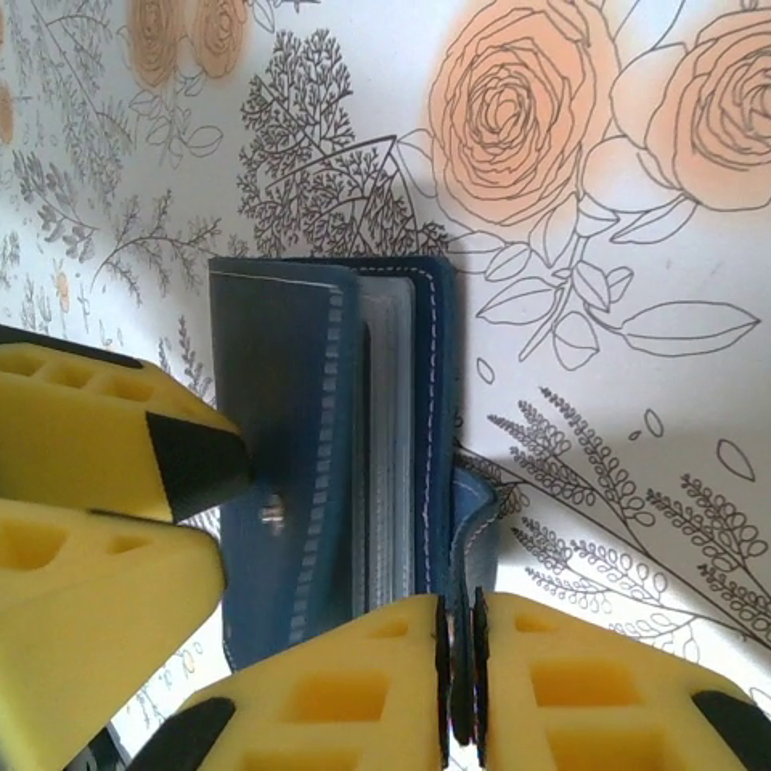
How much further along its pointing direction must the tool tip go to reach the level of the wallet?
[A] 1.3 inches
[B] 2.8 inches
A

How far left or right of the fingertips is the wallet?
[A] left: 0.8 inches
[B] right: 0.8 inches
A

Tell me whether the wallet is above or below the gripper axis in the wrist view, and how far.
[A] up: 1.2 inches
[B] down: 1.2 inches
A

